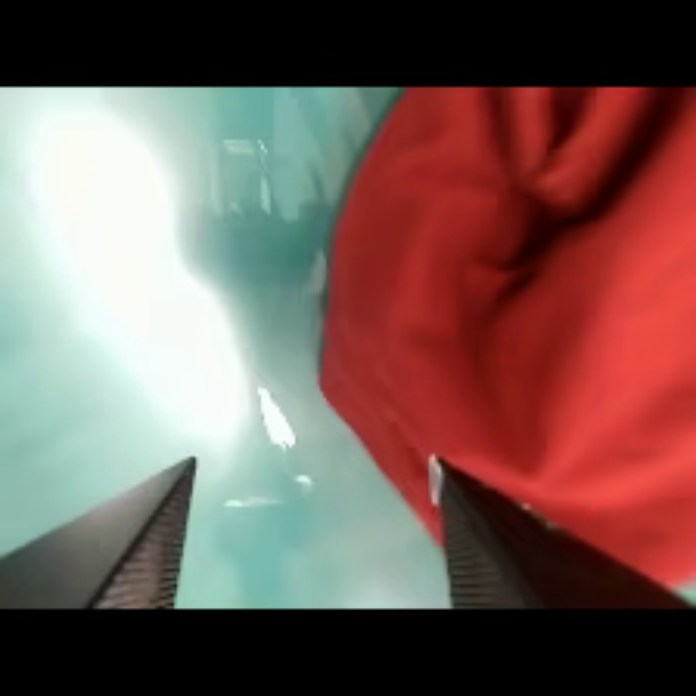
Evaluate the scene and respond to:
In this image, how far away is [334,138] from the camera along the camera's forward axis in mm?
277

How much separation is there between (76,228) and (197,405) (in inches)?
3.26

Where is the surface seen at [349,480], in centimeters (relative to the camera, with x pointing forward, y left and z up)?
(31.9, -1.1, -5.1)

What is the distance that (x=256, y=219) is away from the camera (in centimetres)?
28.3

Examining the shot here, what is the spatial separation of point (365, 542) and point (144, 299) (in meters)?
0.141

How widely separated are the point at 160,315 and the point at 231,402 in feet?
0.149

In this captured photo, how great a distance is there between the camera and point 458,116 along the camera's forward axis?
25.8 cm

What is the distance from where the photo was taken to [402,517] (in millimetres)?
326

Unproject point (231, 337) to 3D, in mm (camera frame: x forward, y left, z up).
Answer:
(296, 37, 9)

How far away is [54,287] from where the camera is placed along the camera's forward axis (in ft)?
0.927

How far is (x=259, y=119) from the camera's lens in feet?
0.896

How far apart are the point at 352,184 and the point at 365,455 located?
113 mm

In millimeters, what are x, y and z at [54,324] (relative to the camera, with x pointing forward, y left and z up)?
(287, 104, 14)

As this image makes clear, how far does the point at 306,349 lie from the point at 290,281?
29 mm

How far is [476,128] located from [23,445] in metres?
0.212

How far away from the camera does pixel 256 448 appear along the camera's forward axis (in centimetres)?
31.1

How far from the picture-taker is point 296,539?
12.78 inches

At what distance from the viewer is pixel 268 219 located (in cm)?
28.3
